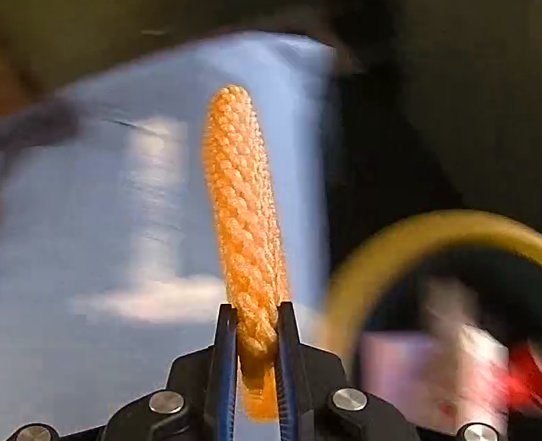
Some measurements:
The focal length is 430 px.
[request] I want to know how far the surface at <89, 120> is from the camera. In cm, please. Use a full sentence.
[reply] The camera is separated from the surface at <89, 120> by 42.1 cm.
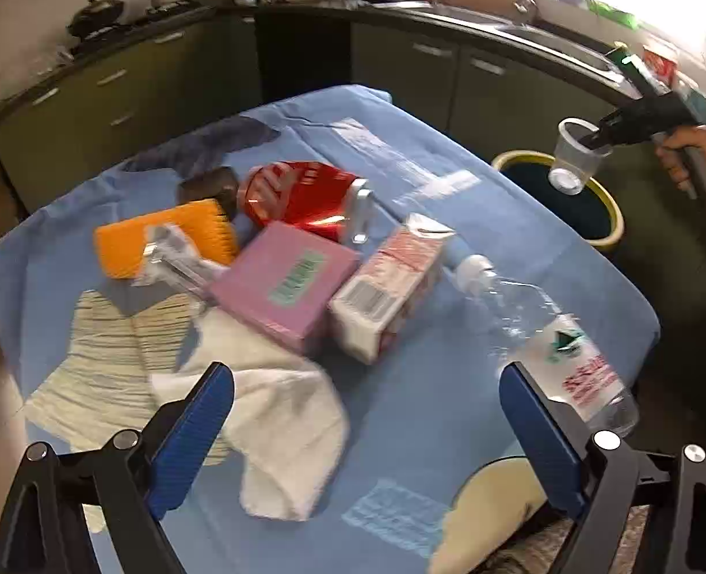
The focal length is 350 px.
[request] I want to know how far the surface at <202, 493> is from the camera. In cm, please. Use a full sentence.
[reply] The camera is separated from the surface at <202, 493> by 18.9 cm.
